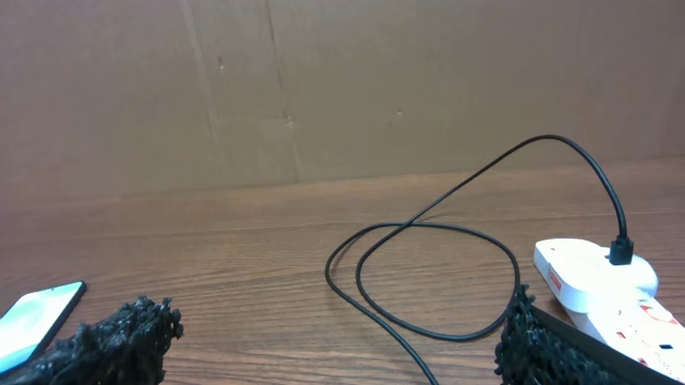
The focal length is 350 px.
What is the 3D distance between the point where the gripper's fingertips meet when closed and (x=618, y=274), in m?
0.28

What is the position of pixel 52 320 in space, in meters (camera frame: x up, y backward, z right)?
(-0.142, -0.377, -0.314)

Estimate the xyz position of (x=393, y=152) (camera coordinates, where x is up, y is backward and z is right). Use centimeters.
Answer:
(6.9, -61.6, 9.5)

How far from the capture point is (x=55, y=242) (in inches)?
22.38

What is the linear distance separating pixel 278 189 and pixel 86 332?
1.903 feet

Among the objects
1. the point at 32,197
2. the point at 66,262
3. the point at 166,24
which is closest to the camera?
the point at 66,262

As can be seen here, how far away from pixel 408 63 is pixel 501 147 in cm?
21.3

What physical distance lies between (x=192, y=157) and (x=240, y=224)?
8.43 inches

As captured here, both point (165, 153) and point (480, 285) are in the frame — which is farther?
point (165, 153)

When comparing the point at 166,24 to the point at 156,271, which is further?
the point at 166,24

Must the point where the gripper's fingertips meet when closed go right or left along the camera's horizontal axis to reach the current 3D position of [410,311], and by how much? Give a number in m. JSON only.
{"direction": "right", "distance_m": 0.069}

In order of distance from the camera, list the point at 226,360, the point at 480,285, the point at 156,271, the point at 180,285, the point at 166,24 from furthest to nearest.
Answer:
the point at 166,24, the point at 156,271, the point at 180,285, the point at 480,285, the point at 226,360

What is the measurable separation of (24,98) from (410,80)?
0.72 m

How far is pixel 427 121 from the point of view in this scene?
1.922 feet

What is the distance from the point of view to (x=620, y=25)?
49.5cm

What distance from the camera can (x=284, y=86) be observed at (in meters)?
0.59

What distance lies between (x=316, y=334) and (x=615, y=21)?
23.15 inches

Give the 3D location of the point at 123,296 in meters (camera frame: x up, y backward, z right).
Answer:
(-0.127, -0.415, -0.260)

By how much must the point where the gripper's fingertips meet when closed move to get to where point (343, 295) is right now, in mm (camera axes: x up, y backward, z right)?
(-65, -238, 4)

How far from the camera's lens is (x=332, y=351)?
1.007 ft

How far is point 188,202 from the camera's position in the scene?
64.2 cm

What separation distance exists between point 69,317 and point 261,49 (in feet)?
1.49

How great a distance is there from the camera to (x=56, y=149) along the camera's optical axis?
696mm

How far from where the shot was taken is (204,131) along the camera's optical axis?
0.64 meters

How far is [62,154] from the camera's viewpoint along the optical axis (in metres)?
0.70

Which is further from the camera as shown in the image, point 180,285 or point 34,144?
point 34,144

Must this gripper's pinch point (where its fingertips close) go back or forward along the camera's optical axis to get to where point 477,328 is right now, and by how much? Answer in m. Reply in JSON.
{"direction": "forward", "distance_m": 0.214}
